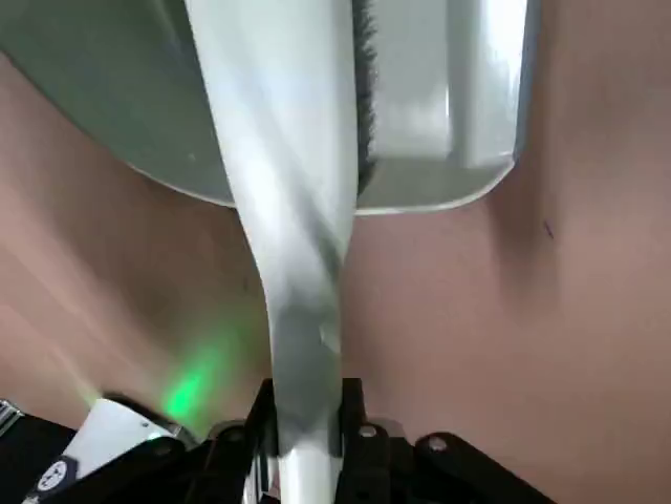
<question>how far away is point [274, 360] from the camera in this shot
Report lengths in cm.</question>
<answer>~12.2 centimeters</answer>
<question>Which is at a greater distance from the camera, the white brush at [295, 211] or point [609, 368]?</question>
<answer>point [609, 368]</answer>
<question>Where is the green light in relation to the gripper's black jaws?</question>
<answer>The green light is on the brownish surface, to the left of the black jaws.</answer>
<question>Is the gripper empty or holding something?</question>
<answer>Holding something</answer>
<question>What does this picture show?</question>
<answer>A black gripper holds a pale handle that reaches over a grey, rounded tray-like object with dark bristles visible, all above a pinkish-brown surface with a green glow on it.</answer>
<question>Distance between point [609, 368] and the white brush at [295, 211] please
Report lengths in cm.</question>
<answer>~21.4 centimeters</answer>
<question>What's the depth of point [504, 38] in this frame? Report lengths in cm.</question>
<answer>~14.0 centimeters</answer>
